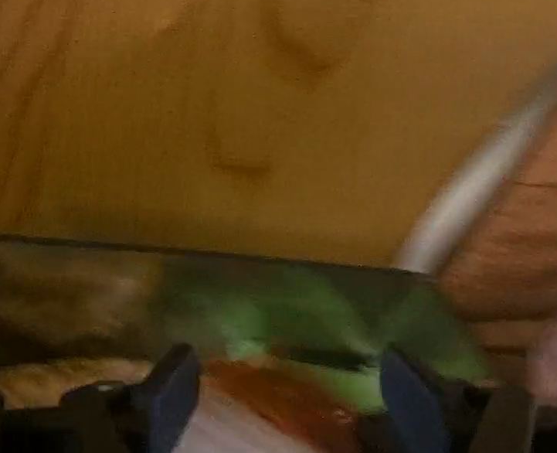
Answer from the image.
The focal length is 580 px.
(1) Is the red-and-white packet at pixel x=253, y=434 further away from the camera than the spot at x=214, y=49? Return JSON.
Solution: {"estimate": false}
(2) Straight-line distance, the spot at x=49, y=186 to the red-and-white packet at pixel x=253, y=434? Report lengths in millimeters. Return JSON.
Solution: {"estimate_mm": 111}
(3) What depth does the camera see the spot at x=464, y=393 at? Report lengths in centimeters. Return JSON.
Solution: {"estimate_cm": 10.4}
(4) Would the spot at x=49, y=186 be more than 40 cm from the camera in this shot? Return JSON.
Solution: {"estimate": false}
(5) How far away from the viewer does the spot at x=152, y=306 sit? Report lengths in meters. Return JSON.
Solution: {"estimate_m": 0.190}
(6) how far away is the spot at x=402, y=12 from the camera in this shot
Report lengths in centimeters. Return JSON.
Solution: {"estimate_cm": 17.4}
